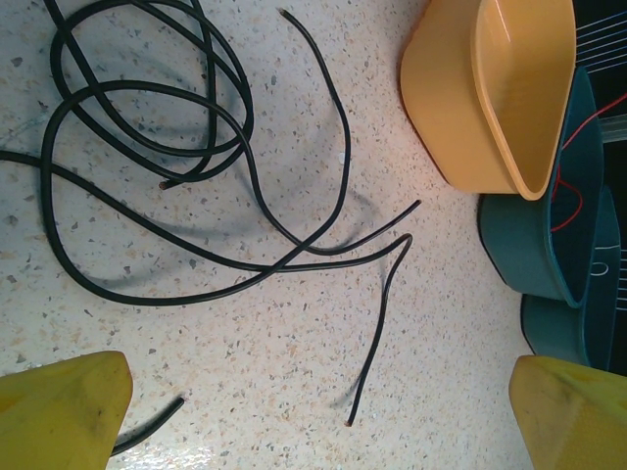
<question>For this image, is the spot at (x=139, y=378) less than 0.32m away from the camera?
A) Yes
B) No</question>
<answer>A)</answer>
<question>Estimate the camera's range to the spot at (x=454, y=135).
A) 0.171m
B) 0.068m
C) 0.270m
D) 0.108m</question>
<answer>C)</answer>
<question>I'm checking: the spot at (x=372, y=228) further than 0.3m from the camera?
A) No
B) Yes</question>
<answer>A)</answer>
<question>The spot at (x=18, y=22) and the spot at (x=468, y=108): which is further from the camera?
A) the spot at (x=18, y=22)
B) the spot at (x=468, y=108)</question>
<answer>B)</answer>
